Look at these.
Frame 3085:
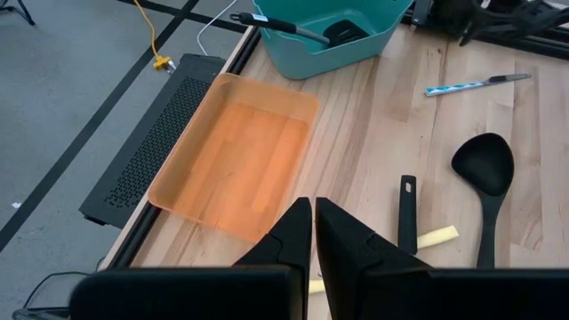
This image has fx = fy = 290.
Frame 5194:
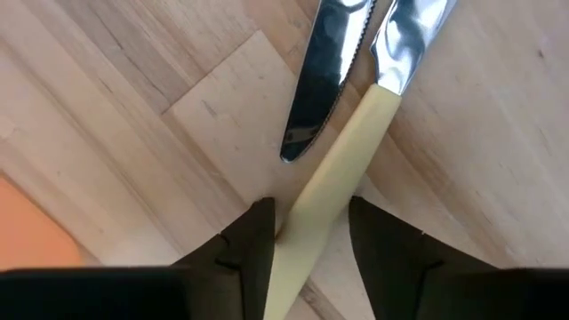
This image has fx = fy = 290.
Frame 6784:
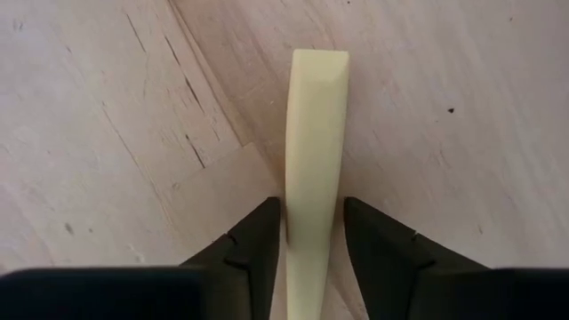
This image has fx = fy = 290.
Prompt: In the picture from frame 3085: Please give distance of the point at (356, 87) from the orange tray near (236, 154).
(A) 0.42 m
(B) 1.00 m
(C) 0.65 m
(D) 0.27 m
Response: D

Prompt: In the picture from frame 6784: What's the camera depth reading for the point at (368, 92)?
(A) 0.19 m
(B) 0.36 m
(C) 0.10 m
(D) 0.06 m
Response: C

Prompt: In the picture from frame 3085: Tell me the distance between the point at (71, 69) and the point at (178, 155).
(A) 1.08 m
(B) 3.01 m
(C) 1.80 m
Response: C

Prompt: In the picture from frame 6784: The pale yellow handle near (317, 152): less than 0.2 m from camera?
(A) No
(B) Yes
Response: B

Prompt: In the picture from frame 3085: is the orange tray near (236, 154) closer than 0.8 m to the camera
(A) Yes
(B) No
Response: A

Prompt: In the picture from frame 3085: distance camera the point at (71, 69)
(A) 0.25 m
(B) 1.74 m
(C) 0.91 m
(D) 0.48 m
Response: B

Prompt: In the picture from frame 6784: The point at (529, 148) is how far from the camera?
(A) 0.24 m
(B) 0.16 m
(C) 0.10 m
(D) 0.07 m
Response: C

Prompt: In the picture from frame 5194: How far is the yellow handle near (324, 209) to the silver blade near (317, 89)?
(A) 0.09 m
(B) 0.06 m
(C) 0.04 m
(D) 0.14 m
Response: C

